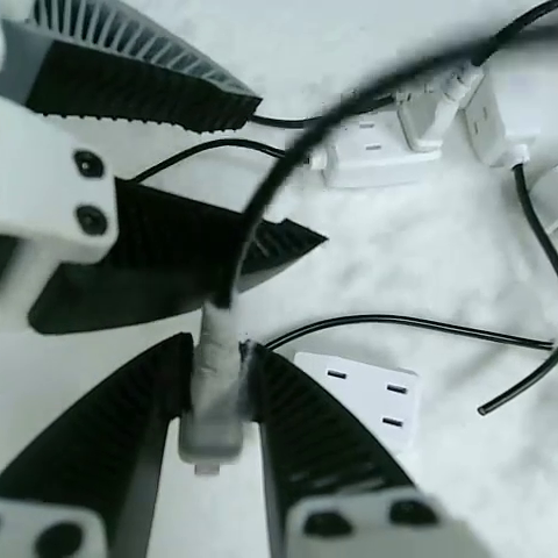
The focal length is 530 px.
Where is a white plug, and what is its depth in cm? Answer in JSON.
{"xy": [370, 154], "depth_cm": 24.0}
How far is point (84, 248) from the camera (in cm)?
8.1
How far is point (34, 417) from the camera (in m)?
0.204
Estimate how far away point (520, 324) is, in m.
0.222
